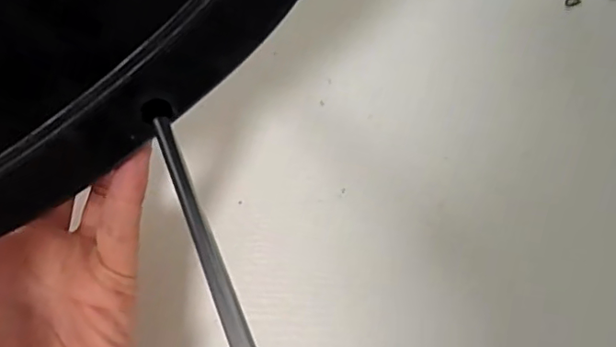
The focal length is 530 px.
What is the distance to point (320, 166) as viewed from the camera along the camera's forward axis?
0.881 feet

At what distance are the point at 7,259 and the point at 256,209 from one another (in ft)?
0.338

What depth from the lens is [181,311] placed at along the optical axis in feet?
0.828

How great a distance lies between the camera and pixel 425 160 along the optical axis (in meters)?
0.261

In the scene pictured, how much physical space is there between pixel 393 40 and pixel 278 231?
4.78 inches

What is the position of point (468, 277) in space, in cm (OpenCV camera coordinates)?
(7.6, 4.9, 24.1)

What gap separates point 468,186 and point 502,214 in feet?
0.071

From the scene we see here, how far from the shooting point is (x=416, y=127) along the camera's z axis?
0.878ft

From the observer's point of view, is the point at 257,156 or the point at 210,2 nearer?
the point at 210,2

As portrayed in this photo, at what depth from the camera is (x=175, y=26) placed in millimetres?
166

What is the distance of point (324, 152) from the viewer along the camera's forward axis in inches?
10.65

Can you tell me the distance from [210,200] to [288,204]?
0.039 metres

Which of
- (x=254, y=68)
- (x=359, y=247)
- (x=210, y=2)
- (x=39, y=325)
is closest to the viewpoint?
(x=210, y=2)

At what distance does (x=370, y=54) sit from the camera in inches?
11.24

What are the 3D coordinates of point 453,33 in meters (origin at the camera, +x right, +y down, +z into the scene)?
(0.080, -0.077, 0.286)

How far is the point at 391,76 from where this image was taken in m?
0.280

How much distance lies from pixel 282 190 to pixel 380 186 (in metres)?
0.049

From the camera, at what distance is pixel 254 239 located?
261mm

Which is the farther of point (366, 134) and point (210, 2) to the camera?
point (366, 134)

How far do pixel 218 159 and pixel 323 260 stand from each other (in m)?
0.075

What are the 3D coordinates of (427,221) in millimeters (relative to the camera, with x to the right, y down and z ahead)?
(58, 23, 251)

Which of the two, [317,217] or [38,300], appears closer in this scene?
[38,300]

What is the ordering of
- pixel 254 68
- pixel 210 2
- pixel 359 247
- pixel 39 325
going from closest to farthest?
1. pixel 210 2
2. pixel 39 325
3. pixel 359 247
4. pixel 254 68
